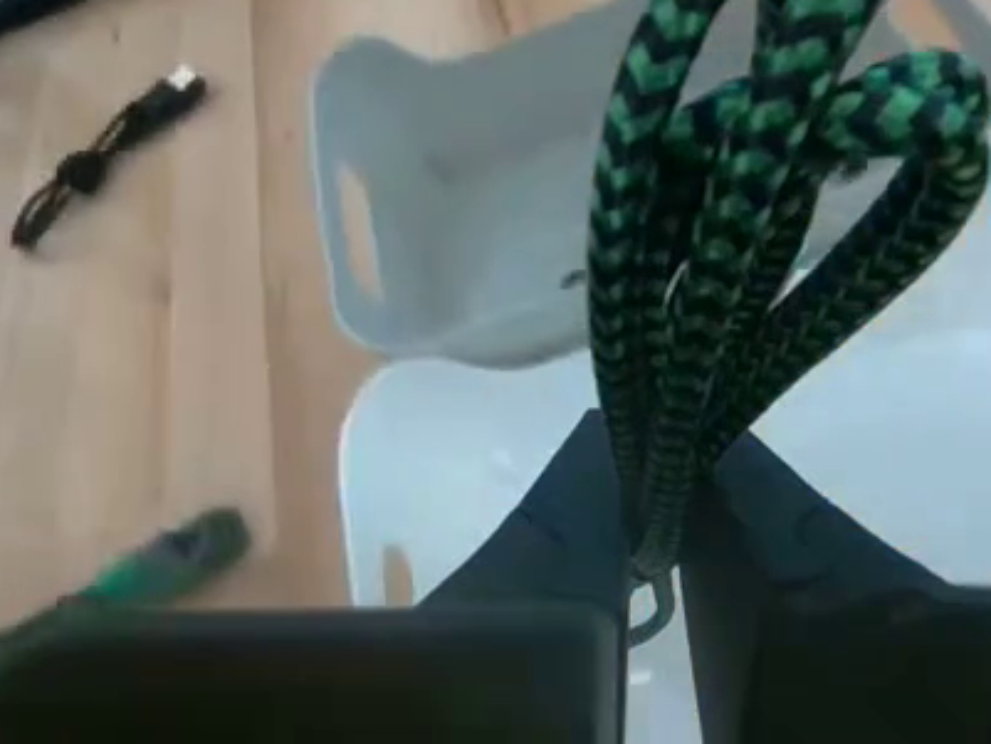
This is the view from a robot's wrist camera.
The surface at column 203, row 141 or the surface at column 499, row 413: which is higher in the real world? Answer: The surface at column 499, row 413.
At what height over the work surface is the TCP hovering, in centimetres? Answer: 14.5 centimetres.
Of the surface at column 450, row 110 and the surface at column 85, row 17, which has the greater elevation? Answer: The surface at column 450, row 110.
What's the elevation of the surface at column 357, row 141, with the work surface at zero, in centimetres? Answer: 6.0 centimetres.
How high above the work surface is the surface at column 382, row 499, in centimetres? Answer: 6.7 centimetres.
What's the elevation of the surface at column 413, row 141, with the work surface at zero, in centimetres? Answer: 3.6 centimetres.
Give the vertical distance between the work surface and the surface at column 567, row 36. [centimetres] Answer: 4.9 centimetres.
